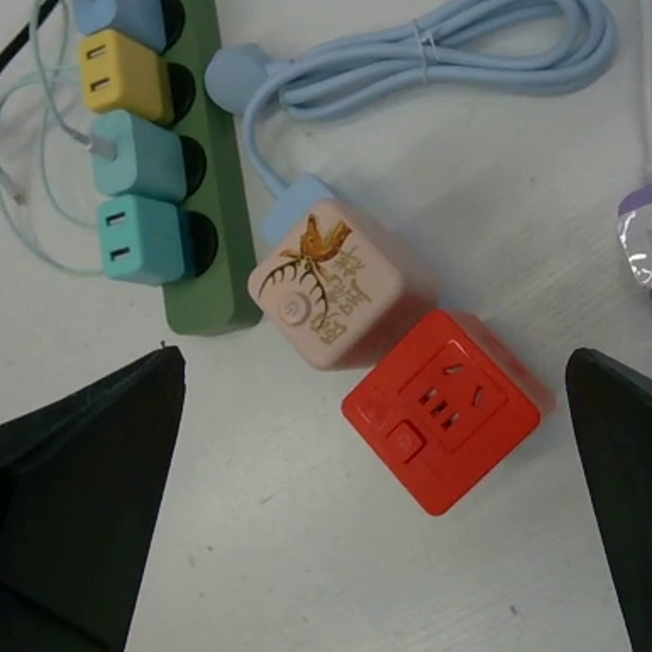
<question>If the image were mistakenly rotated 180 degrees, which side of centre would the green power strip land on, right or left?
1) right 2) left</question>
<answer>1</answer>
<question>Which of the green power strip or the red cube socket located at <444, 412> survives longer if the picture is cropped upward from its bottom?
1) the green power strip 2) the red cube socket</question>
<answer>1</answer>
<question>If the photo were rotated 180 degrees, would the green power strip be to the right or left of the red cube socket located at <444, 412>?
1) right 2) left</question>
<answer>1</answer>
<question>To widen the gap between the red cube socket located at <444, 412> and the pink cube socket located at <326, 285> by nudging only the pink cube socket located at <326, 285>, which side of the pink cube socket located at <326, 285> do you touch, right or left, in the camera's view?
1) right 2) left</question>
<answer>1</answer>
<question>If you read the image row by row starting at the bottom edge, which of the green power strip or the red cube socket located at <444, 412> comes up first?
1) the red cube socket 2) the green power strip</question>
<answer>1</answer>
